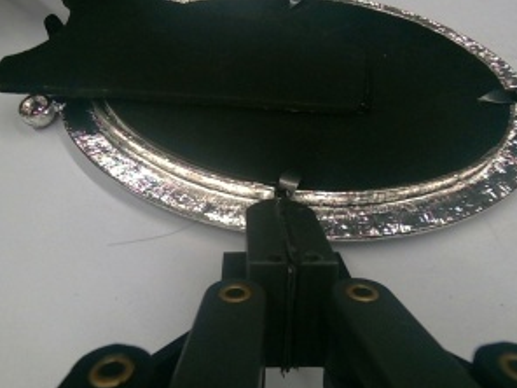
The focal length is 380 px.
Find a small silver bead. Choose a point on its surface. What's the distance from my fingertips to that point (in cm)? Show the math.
Where the fingertips would meet: at (273, 237), depth: about 11.2 cm
Small silver bead: at (37, 112), depth: about 13.6 cm
Ahead = object depth - fingertip depth = 13.6 - 11.2 = 2.4 cm
Right of the fingertips: about -8.3 cm
Down from the fingertips: about -4.3 cm
Straight-line distance = sqrt(ahead^2 + right^2 + down^2) = sqrt(2.4^2 + (-8.3)^2 + (-4.3)^2) = 9.7 cm
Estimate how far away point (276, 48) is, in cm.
14.1
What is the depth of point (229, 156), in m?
0.11
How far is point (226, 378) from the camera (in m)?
0.05
